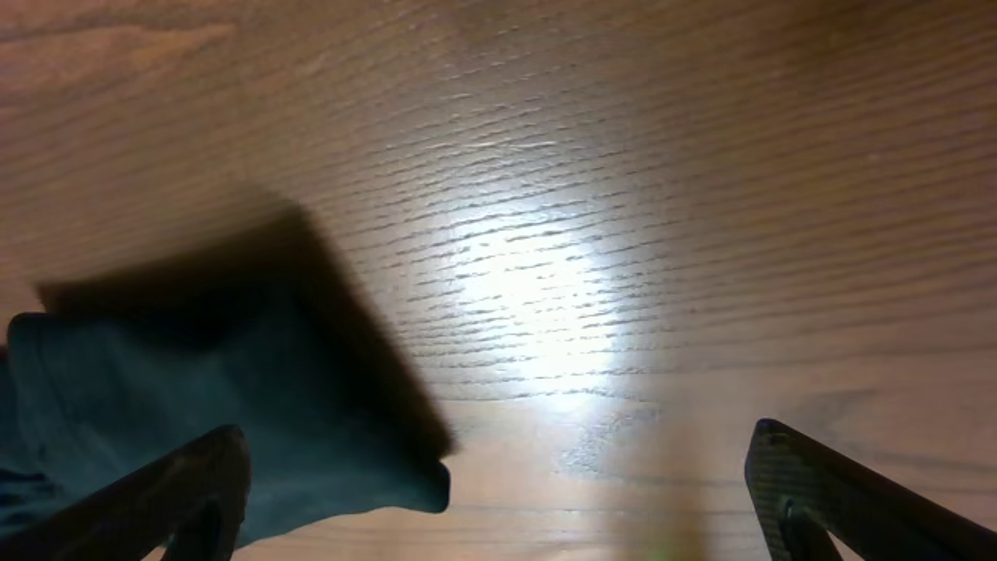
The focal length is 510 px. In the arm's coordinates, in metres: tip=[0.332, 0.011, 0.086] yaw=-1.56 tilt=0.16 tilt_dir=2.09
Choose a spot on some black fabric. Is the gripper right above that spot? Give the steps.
Black fabric: pixel (122, 384)
Going straight down, the gripper lands at: (534, 241)
Error right in the image ≈ -0.142 m
Error up in the image ≈ -0.044 m
Image right, in the arm's axes = (cos(yaw), sin(yaw)) = (cos(-1.56), sin(-1.56)) = (0.011, -1.000)
Image up, in the arm's axes = (-sin(yaw), cos(yaw)) = (1.000, 0.011)
Move = error right × image right + error up × image up = -0.142 × (0.011, -1.000) + (-0.044) × (1.000, 0.011) = (-0.046, 0.142) m
Goal = tip + move = (0.332, 0.011) + (-0.046, 0.142) = (0.286, 0.153) m
Length of the move = √((-0.046)² + 0.142²) = 0.149 m
Lined up (within 0.02 m)? 0.149 ≥ 0.02, so no
